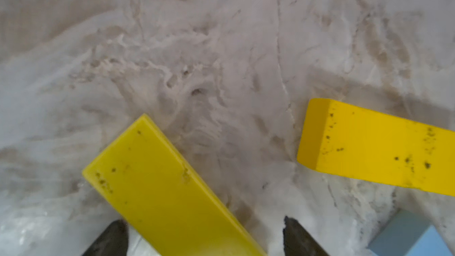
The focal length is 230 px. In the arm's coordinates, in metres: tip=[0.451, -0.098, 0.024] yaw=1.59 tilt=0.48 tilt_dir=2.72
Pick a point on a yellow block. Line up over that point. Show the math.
Yellow block: at (179, 207)
Where the gripper would land: (204, 231)
Gap right in the picture: about -0.011 m
Gap up in the picture: about 0.011 m
Picture right, in the arm's axes = (cos(yaw), sin(yaw)) = (cos(1.59), sin(1.59)) = (-0.019, 1.000)
Picture up, in the arm's axes = (-sin(yaw), cos(yaw)) = (-1.000, -0.019)
Move = gap right * picture right + gap up * picture up = -0.011 * (-0.019, 1.000) + 0.011 * (-1.000, -0.019) = (-0.011, -0.011) m
Goal = tip + move = (0.451, -0.098) + (-0.011, -0.011) = (0.440, -0.109) m
Length of the move = sqrt((-0.011)^2 + (-0.011)^2) = 0.016 m
Lined up already (within 0.02 m)? 0.016 < 0.02, so yes
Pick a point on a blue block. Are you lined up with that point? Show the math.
Blue block: at (417, 253)
Where the gripper would land: (204, 231)
Gap right in the picture: about 0.109 m
Gap up in the picture: about -0.021 m
Picture right, in the arm's axes = (cos(yaw), sin(yaw)) = (cos(1.59), sin(1.59)) = (-0.019, 1.000)
Picture up, in the arm's axes = (-sin(yaw), cos(yaw)) = (-1.000, -0.019)
Move = gap right * picture right + gap up * picture up = 0.109 * (-0.019, 1.000) + (-0.021) * (-1.000, -0.019) = (0.019, 0.109) m
Goal = tip + move = (0.451, -0.098) + (0.019, 0.109) = (0.470, 0.011) m
Length of the move = sqrt(0.019^2 + 0.109^2) = 0.111 m
Lined up (within 0.02 m)? 0.111 >= 0.02, so no
